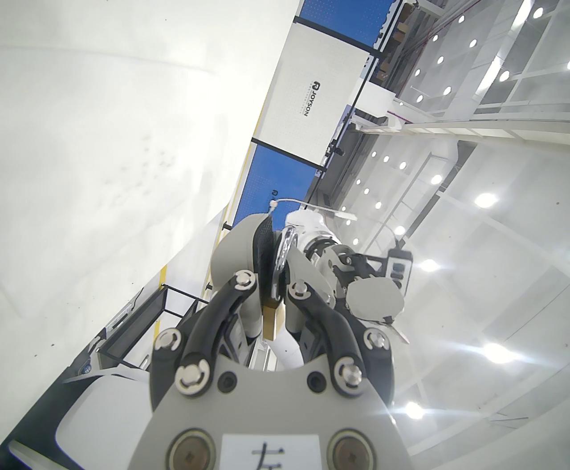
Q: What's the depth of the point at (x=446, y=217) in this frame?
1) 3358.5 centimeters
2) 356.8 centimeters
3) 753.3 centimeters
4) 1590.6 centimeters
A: 3) 753.3 centimeters
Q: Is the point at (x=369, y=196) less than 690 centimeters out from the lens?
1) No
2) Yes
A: 1) No
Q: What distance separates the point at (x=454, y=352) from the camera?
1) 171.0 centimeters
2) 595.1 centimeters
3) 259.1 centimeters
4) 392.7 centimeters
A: 2) 595.1 centimeters
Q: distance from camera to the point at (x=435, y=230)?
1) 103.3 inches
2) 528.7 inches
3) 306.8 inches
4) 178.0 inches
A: 3) 306.8 inches
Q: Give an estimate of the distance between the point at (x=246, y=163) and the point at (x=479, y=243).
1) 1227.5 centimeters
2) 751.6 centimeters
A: 2) 751.6 centimeters
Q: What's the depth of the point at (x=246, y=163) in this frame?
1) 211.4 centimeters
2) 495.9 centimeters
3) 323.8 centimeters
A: 3) 323.8 centimeters
